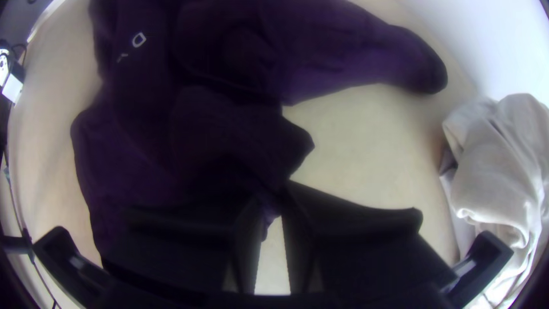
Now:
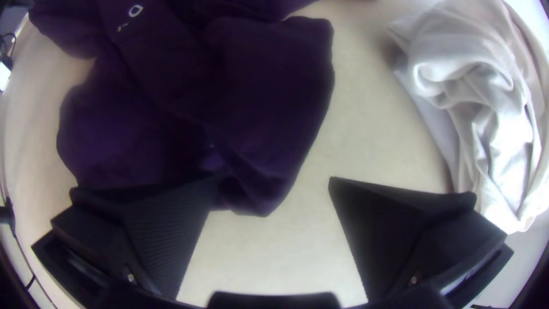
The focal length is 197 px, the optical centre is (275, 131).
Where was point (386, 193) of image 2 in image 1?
on the gripper
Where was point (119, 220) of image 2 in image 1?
on the gripper
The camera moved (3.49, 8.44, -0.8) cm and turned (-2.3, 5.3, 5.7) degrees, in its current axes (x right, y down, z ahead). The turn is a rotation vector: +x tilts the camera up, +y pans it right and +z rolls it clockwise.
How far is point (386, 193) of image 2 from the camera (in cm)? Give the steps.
In image 1: it moves with the camera, so can't triangulate
Depth by eye ≈ 6.2 cm
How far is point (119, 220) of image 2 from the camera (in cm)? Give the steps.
In image 1: it moves with the camera, so can't triangulate
Depth by eye ≈ 3.6 cm
